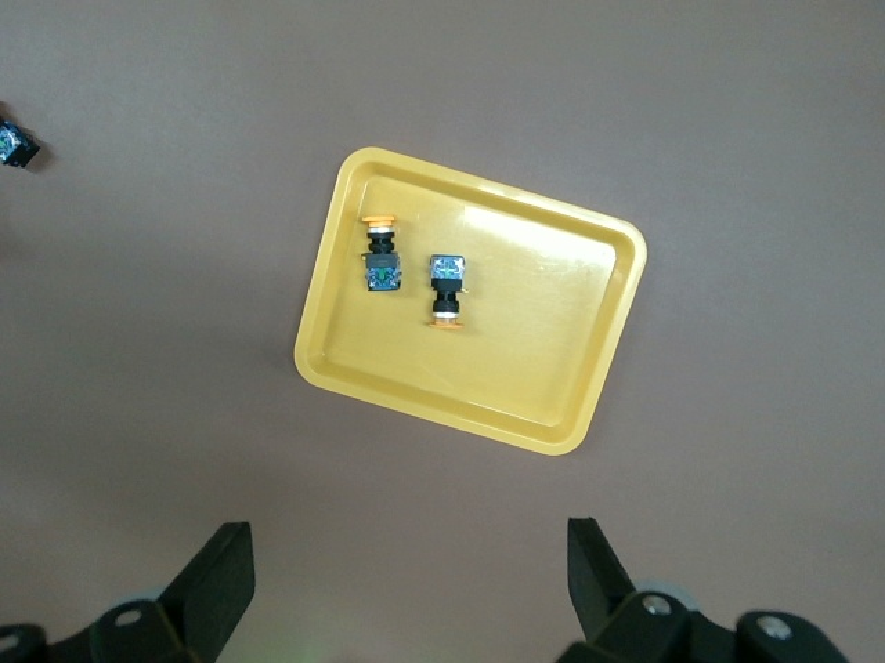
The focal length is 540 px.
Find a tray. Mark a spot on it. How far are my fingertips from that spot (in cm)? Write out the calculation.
Where the fingertips would meet: at (410, 528), depth ≈ 16.4 cm
Tray: at (484, 194), depth ≈ 55.6 cm
Forward = object depth - fingertip depth = 55.6 - 16.4 = 39.2 cm
Right of the fingertips ≈ 5.1 cm
Down from the fingertips ≈ -20.5 cm
Distance = √(forward² + right² + down²) = √(39.2² + 5.1² + (-20.5)²) = 44.5 cm
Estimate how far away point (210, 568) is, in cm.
12.3
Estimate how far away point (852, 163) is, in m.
0.55
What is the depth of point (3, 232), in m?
0.61
